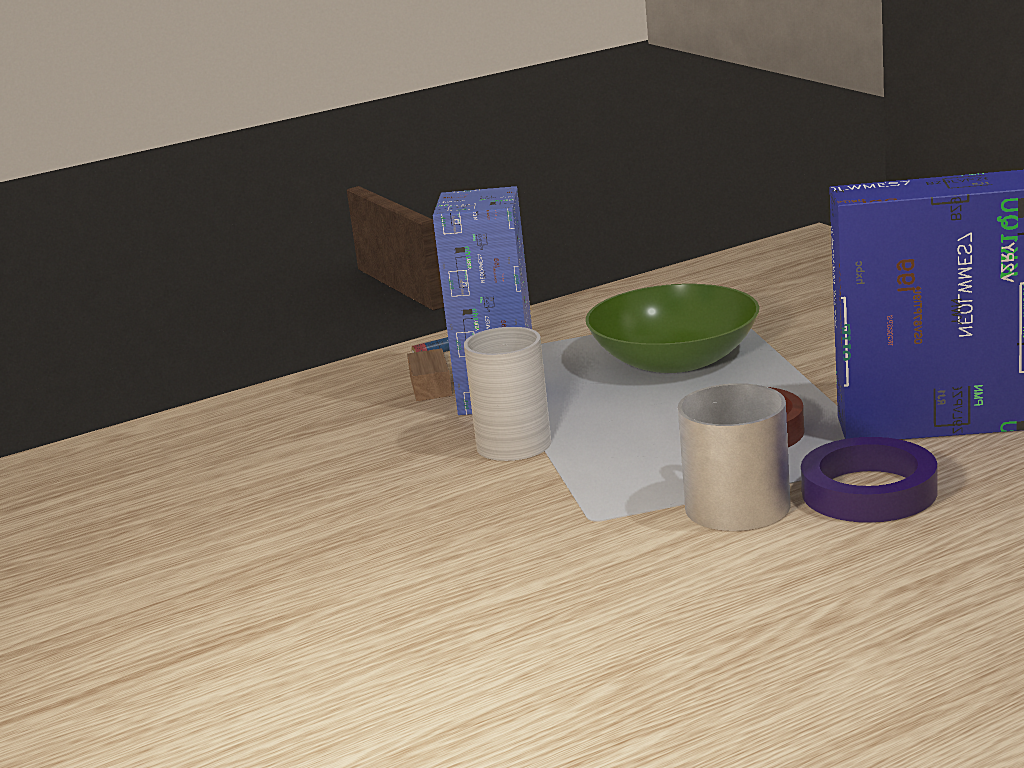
1. What is the distance between the camera and the block located at (429,374)? Report lengths in centimetres. Roughly is fine.
Around 163 centimetres
2. Estimate the distance from the camera to the box located at (479,270). Report lengths in centimetres. Roughly is fine.
Around 154 centimetres
3. Quick one: how much further out is the bowl located at (673,324) than the spot at pixel (951,328)? Report lengths in centimetres. Roughly is fine.
Around 31 centimetres
4. how about the spot at pixel (691,434), is it farther than 60 centimetres from the camera
Return a boolean.
True
